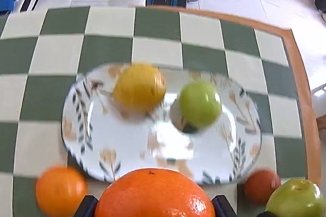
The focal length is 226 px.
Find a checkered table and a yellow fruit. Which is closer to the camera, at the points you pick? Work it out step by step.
Checkered table: at (4, 96), depth: about 27.6 cm
Yellow fruit: at (140, 86), depth: about 24.5 cm
Comparison: 24.5 < 27.6
Closer: yellow fruit
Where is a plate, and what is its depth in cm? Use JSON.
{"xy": [114, 143], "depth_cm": 28.2}
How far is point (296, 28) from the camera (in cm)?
144.5
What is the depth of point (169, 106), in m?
0.304
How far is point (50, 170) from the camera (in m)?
0.235
